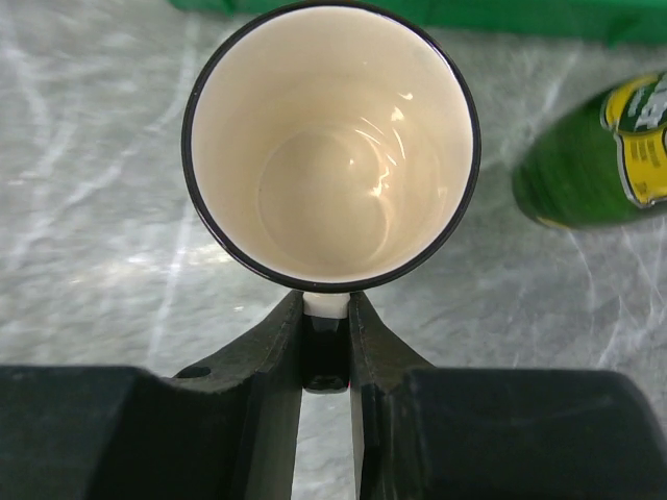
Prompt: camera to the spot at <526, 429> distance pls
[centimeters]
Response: Its depth is about 3.1 centimeters.

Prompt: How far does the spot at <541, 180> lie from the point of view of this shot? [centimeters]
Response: Estimated at 22.5 centimeters.

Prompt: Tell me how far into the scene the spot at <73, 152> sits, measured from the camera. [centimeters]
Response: Looks like 28.1 centimeters.

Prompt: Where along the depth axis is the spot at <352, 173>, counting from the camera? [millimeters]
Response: Close to 161 millimeters.

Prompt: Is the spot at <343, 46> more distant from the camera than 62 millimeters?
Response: yes

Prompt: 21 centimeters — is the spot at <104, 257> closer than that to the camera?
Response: no

